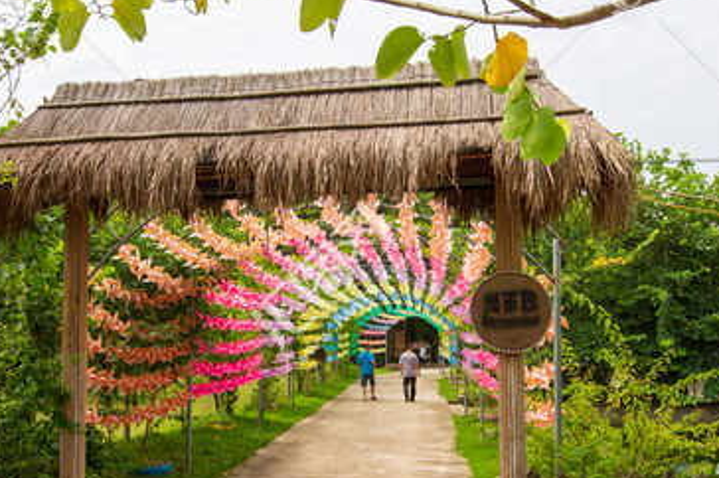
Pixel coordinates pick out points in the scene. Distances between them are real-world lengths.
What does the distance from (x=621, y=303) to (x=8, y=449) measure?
8071 millimetres

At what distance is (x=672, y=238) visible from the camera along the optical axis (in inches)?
380

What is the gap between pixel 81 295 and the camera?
4.07 m

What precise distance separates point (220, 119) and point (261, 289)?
529cm

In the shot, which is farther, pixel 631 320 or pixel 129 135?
pixel 631 320

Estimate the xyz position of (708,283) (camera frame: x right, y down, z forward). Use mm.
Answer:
(5084, 670, 9655)

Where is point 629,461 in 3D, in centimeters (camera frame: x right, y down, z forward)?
(161, 134, 386)

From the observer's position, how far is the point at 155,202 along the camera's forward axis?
374 cm

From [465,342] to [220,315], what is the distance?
3.34 m

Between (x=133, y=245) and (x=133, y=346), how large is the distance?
103 cm

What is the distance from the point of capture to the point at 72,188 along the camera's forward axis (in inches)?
150

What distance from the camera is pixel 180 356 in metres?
6.81

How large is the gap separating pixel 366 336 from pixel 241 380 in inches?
502

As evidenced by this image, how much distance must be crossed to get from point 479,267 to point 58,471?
5.09 m

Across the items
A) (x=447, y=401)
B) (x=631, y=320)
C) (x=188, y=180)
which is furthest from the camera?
(x=447, y=401)

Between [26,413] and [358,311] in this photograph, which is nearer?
[26,413]

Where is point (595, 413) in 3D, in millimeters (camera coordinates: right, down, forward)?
(1527, 1139, 4189)

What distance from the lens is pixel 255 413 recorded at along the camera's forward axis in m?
11.8

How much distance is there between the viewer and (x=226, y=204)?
4.63m

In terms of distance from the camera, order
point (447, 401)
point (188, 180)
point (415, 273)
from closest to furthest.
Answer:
point (188, 180)
point (415, 273)
point (447, 401)

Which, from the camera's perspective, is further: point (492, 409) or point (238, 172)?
point (492, 409)

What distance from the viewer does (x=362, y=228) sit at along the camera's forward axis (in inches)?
339

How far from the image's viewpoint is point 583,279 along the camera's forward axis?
976cm
